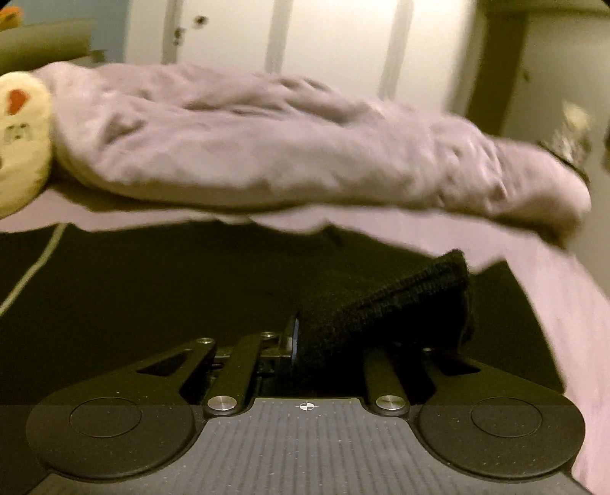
From the camera, how far is the spot at pixel 277,404 (centimeters)?

6.2 centimetres

Camera-to-spot at pixel 260,53 range (centimeters)?

157.7 centimetres

Give me the depth of the spot at pixel 519,108. I need it in centimeters.

206.6 centimetres

Would you say the spot at pixel 110,218 is behind the spot at pixel 283,316, depth-wise, from the camera's view?

Yes

Tell me the distance between the camera and the spot at pixel 100,323. I need it in centimeters.

19.4 centimetres

What's the camera's distance to the spot at pixel 119,332 (centimeters)?

19.3 centimetres

Distance, the spot at pixel 519,108 to the spot at pixel 260,53 (centimeters)?

258.4 centimetres

